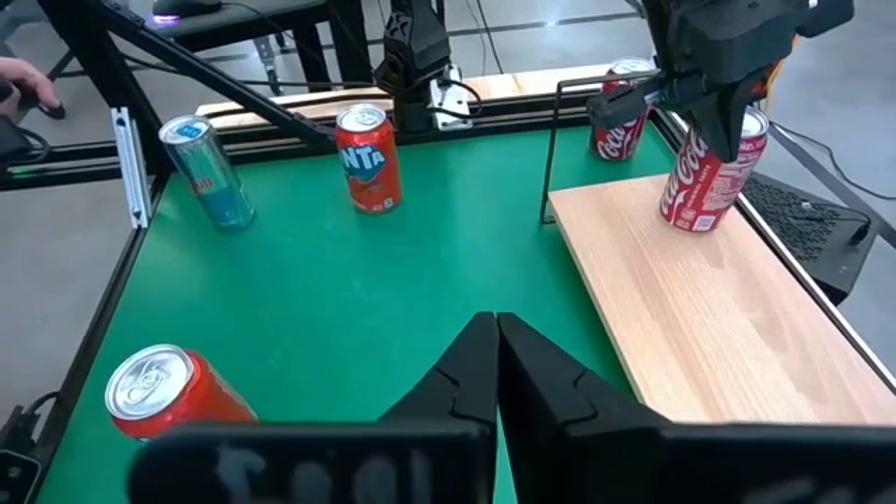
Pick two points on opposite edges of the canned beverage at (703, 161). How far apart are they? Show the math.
Actual span ≈ 6.6 cm
Edges: (679, 149), (745, 182)
Span in pixels = √((745 − 679)² + (182 − 149)²) = 74 px
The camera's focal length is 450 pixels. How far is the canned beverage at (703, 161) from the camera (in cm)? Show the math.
Distance from the camera = focal length × actual span ÷ span in pixels = 450 × 6.6 ÷ 74 = 40.1 cm
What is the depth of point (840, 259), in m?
0.85
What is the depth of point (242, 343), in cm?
45.9
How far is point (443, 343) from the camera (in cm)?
45.3
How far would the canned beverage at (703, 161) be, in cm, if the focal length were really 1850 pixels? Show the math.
Distance from the camera = focal length × actual span ÷ span in pixels = 1850 × 6.6 ÷ 74 = 165.0 cm
